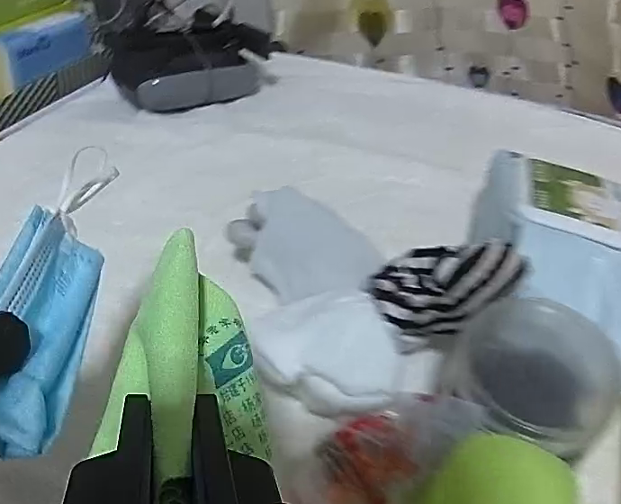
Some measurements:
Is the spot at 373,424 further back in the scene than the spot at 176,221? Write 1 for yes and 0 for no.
0
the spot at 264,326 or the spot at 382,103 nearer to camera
Closer: the spot at 264,326
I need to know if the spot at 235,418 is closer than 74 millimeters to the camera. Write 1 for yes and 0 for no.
0
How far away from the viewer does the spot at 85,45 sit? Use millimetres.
I'd estimate 610 millimeters.
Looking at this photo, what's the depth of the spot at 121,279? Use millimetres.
Somewhere near 306 millimeters.
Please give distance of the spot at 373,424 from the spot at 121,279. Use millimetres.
approx 178 millimeters
